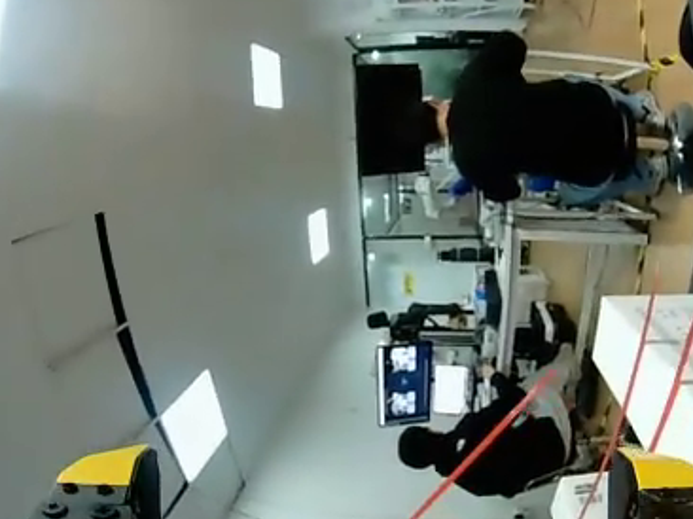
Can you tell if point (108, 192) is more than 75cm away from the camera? yes
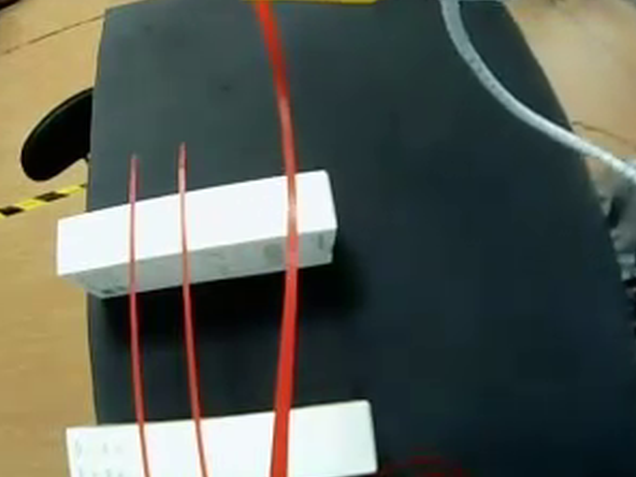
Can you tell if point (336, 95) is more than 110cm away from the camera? no
